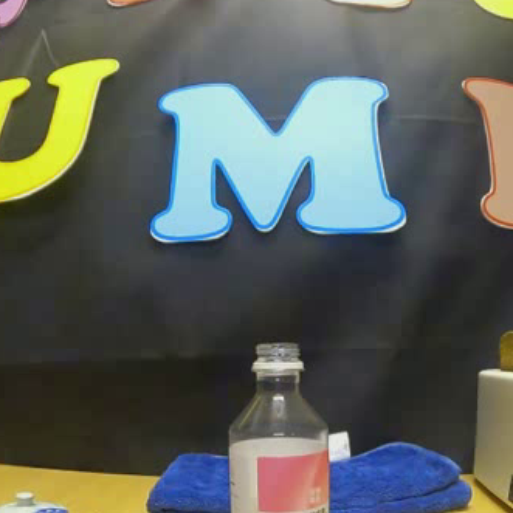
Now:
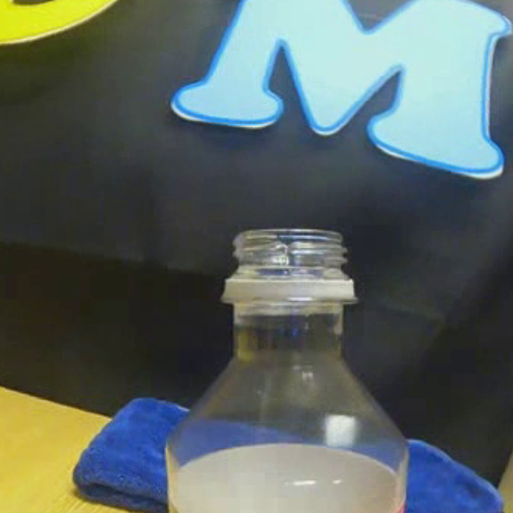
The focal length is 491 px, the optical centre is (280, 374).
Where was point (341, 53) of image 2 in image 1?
[262, 158]
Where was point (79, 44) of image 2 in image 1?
[65, 190]
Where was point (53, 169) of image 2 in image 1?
[77, 297]
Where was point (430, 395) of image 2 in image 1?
[396, 406]
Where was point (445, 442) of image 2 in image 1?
[415, 437]
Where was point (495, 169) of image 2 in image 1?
[400, 220]
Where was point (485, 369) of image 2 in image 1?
[441, 376]
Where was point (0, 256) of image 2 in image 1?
[55, 367]
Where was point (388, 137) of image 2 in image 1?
[313, 219]
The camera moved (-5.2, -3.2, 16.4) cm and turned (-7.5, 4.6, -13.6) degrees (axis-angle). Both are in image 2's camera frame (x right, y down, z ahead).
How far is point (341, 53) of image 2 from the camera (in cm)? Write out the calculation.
Same point in image 1: (262, 158)
Lens distortion: too large to triangulate
Depth: about 42.7 cm
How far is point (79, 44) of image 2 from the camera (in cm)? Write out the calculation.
Same point in image 1: (65, 190)
Lens distortion: too large to triangulate
Depth: about 40.3 cm
